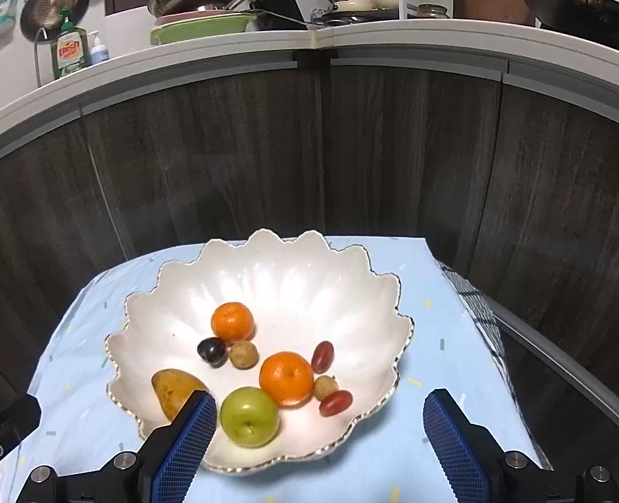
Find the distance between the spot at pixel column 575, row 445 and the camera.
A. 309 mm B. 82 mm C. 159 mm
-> A
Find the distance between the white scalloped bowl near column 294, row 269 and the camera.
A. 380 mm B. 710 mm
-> A
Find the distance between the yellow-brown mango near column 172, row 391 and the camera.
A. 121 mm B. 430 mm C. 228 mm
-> C
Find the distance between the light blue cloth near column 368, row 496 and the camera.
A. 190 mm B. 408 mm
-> A
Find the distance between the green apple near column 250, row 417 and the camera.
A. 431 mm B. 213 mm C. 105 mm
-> B
